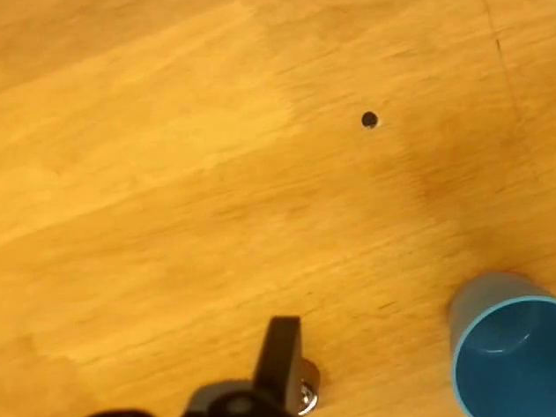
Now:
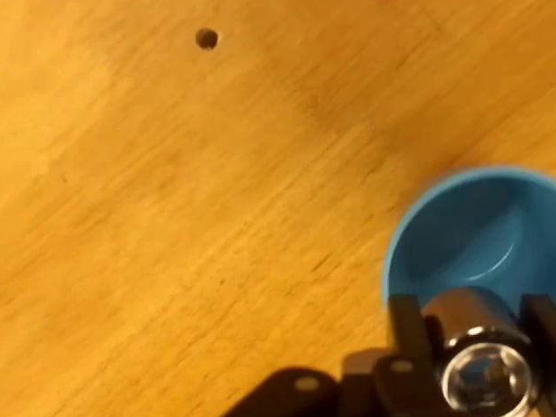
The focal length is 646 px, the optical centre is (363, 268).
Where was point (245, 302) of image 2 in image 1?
[319, 313]
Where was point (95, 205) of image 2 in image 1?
[237, 206]
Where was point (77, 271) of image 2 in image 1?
[203, 247]
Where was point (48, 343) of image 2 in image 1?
[159, 290]
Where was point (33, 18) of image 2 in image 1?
[248, 56]
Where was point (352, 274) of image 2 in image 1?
[405, 321]
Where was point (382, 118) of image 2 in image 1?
[471, 222]
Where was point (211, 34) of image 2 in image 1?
[374, 119]
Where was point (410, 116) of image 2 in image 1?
[490, 228]
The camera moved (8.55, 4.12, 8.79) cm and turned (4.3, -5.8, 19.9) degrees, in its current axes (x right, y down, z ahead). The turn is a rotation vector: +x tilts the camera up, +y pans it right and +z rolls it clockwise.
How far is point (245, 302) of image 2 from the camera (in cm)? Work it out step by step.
Match in image 1: (319, 313)
Lens distortion: small
Corrected for the turn = (319, 313) rotated by (-4.3, 5.8, -19.9) degrees = (410, 362)
Parallax in x = 410 − 245 = 165 px
Pixels from centre = 410 − 363 = 47 px
Depth = (focal length × move right − pixels from centre × move ahead) / parallax = (646 × 8.55 − 47 × 8.79) / 165 = (5523.3 − 413.13) / 165 = 5110.17 / 165 = 31.0 cm
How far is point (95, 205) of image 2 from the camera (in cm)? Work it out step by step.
Match in image 1: (237, 206)
Lens distortion: small
Corrected for the turn = (237, 206) rotated by (-4.3, 5.8, -19.9) degrees = (298, 289)
Parallax in x = 298 − 95 = 203 px
Pixels from centre = 298 − 363 = -65 px
Depth = (focal length × move right − pixels from centre × move ahead) / parallax = (646 × 8.55 − (-65) × 8.79) / 203 = (5523.3 − (-571.35)) / 203 = 6094.65 / 203 = 30.0 cm
